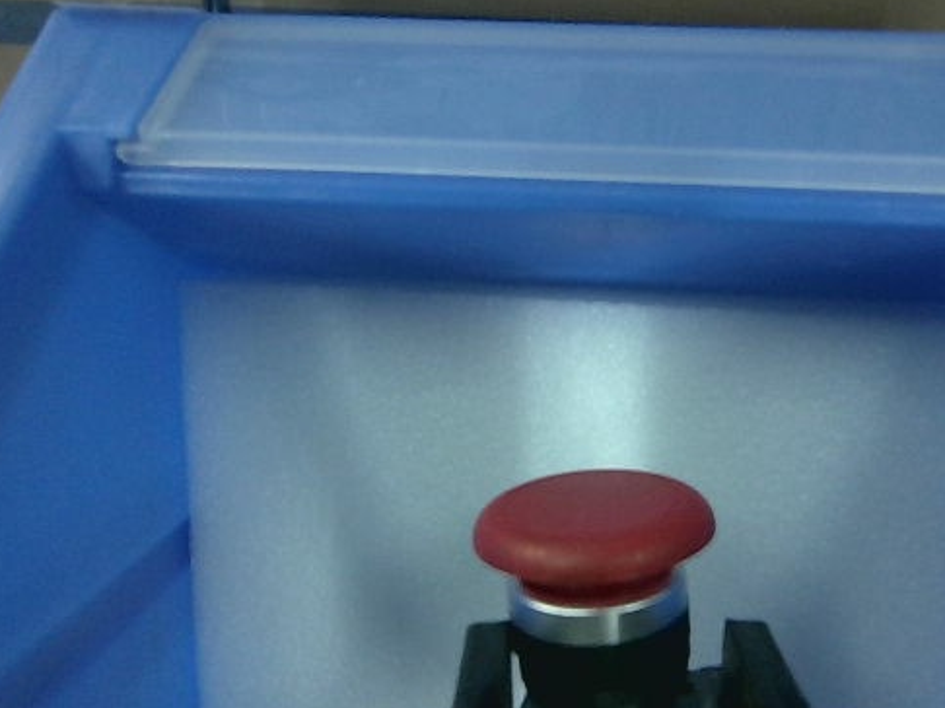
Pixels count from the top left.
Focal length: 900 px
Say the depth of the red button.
around 141 millimeters
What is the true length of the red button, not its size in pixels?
around 38 millimeters
